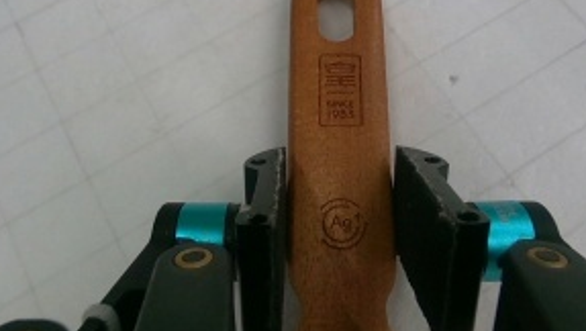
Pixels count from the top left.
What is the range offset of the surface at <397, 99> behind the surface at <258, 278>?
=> about 5.3 cm
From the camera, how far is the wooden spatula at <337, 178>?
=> about 9.4 cm
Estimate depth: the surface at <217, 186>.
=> about 11.9 cm
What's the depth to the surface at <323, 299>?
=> about 8.6 cm
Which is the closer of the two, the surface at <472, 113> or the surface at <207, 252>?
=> the surface at <207, 252>
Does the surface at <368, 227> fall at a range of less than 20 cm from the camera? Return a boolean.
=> true
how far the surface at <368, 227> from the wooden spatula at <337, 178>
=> about 1.2 cm
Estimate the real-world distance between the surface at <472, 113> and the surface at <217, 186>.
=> about 7.2 cm
